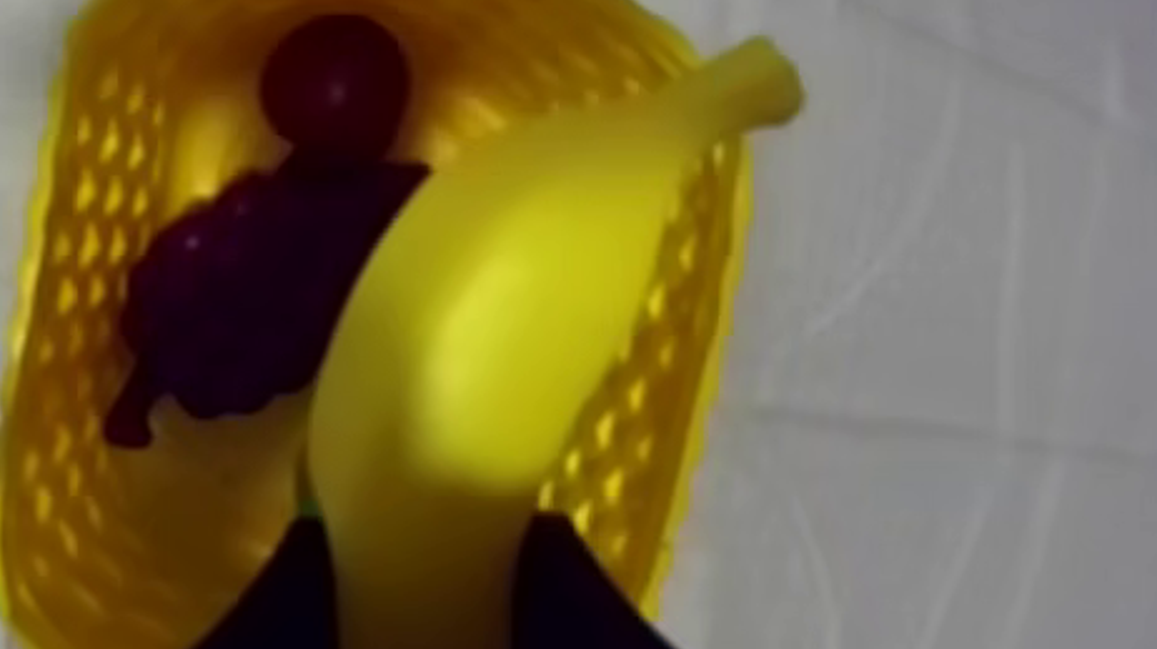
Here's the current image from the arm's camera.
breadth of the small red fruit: 4.4 cm
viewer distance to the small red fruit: 27.4 cm
